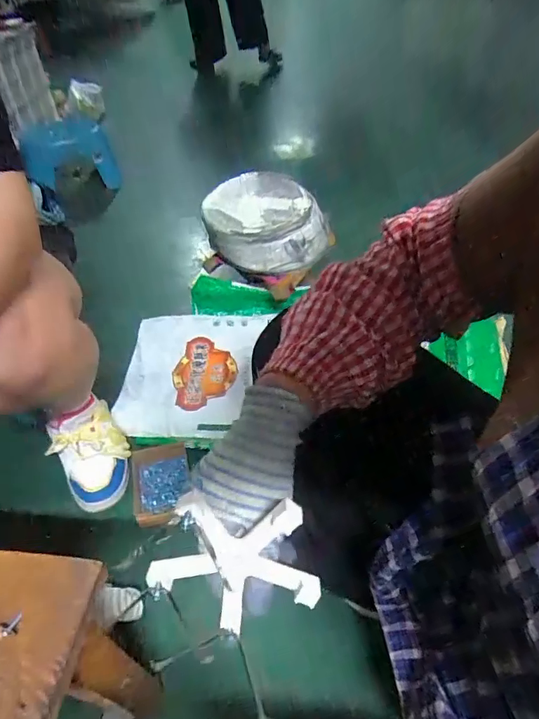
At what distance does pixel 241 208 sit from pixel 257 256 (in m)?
0.139

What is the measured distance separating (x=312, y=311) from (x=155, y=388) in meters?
0.683

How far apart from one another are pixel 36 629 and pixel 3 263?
1.270ft

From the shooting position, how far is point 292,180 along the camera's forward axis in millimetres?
1188

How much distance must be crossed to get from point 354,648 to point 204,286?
2.570ft

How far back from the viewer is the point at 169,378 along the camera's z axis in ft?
3.295

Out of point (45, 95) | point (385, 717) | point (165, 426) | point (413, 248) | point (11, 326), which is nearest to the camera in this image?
point (413, 248)

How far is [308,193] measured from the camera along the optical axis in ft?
3.607

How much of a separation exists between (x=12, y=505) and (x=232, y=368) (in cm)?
51.4

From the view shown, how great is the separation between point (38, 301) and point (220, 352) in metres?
0.509

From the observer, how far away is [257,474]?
310 mm

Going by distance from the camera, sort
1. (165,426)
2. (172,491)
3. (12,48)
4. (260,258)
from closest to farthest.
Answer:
1. (172,491)
2. (165,426)
3. (260,258)
4. (12,48)

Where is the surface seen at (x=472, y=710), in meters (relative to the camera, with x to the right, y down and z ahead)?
(0.182, 0.315, 0.404)

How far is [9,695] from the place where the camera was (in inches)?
10.96

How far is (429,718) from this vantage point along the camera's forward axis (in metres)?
0.423

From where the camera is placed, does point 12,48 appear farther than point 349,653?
Yes

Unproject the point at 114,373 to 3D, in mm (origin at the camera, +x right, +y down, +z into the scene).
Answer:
(-423, 37, 1229)

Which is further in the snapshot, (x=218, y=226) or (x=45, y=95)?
(x=45, y=95)

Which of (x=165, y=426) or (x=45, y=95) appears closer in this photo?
(x=165, y=426)

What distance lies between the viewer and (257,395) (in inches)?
13.24

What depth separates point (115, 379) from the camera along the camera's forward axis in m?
1.234

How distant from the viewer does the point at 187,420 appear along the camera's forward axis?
0.916 m

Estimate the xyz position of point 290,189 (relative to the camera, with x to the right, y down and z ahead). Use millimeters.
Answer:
(56, -440, 1167)
